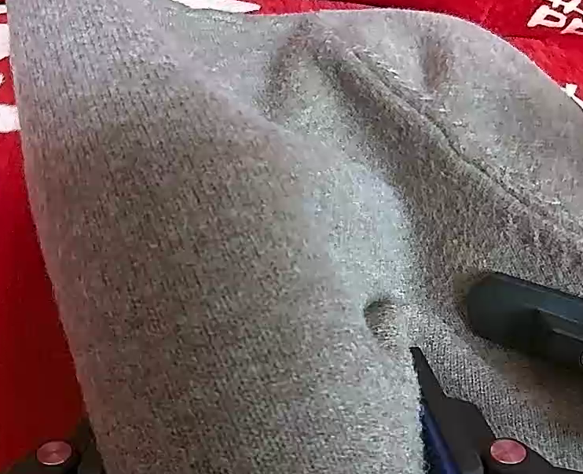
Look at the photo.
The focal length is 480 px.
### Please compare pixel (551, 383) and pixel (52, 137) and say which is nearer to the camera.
Pixel (52, 137).

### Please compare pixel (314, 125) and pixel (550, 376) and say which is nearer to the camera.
Pixel (550, 376).

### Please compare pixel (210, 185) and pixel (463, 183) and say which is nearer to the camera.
Pixel (210, 185).

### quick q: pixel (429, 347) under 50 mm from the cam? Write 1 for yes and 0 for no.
0

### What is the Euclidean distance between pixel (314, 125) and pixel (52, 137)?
85 mm.

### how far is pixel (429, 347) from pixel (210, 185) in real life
66 mm.

